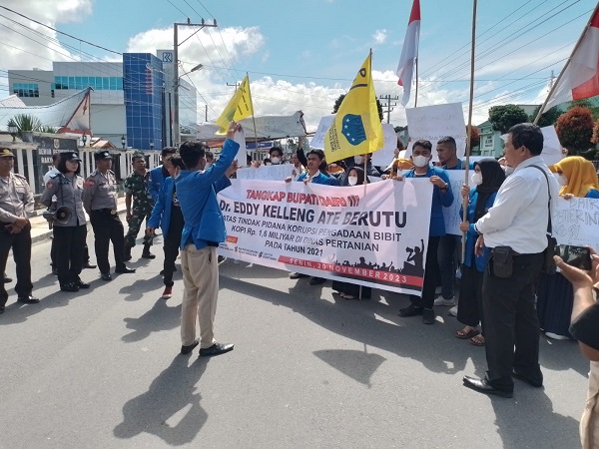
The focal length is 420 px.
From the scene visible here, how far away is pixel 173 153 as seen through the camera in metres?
6.36

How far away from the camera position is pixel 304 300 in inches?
208

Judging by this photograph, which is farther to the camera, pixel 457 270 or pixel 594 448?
pixel 457 270

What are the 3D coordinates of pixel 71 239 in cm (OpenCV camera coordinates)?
(-317, 21, 577)

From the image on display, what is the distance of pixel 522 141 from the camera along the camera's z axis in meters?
2.94

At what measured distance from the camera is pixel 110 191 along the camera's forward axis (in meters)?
6.39

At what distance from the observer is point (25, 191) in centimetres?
532

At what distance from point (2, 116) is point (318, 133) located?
25876mm

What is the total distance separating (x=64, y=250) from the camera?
18.7 feet

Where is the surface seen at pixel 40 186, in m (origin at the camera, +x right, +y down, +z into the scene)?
(-8.79, -1.30, 14.11)

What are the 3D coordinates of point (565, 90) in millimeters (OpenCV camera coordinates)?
(2343, -1183, 3664)

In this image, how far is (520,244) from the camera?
2.92 meters

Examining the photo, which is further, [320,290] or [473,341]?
[320,290]

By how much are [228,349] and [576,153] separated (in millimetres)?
33522

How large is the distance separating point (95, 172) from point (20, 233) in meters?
1.56

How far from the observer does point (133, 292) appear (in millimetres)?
5633

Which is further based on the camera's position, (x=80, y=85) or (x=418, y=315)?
(x=80, y=85)

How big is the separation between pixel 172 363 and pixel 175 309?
142 cm

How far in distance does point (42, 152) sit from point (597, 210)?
15.5 m

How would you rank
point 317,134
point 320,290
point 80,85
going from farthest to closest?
1. point 80,85
2. point 317,134
3. point 320,290

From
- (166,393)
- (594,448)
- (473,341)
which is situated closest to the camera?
(594,448)

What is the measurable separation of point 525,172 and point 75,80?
79.1 metres

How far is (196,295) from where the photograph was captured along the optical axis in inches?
150
